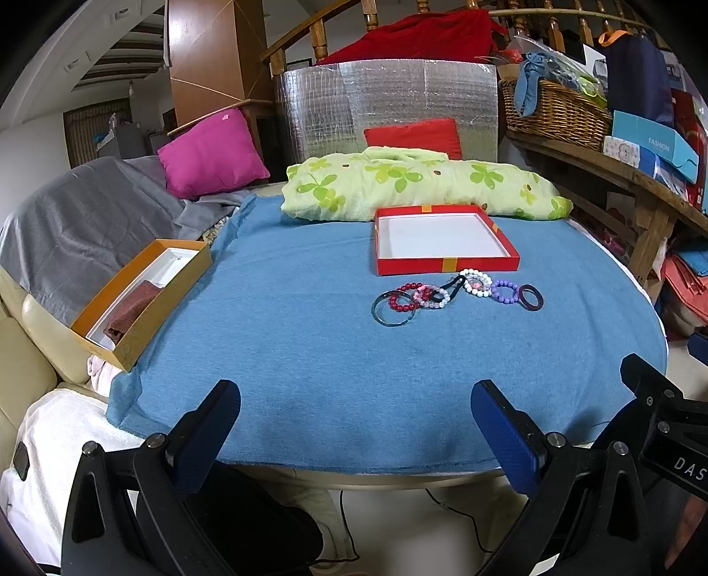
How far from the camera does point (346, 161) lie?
723 millimetres

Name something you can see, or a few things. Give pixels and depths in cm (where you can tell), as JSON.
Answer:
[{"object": "red bead bracelet", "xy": [405, 299]}, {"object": "dark plum solid bangle", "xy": [531, 297]}, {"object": "pink-and-white bead bracelet", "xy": [432, 298]}, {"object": "folded brown cloth", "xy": [131, 310], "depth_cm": 39.7}, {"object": "white pearl bracelet", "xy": [477, 282]}, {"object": "blue felt cloth", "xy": [310, 346], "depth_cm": 36.7}]

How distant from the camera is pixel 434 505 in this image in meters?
0.482

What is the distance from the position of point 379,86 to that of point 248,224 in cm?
85.8

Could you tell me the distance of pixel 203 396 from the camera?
32.9 centimetres

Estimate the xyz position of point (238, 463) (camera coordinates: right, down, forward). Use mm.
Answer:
(-152, 210, 291)

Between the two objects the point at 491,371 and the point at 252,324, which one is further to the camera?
the point at 252,324

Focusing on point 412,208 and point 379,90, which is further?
point 379,90

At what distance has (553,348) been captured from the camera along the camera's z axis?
301 mm

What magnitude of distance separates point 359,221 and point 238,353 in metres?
0.458

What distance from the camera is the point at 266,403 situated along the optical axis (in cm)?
31.8

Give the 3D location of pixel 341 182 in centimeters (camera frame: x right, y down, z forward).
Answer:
(-3.0, -31.0, 64.8)

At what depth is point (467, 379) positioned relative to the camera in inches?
11.86

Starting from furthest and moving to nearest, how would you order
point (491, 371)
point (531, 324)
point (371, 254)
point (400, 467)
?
point (371, 254) → point (531, 324) → point (491, 371) → point (400, 467)

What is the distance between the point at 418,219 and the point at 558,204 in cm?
46.2

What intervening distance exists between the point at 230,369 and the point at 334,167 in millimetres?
596

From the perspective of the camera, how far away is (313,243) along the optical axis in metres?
0.610

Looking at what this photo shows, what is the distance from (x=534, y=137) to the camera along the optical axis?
71.3 cm
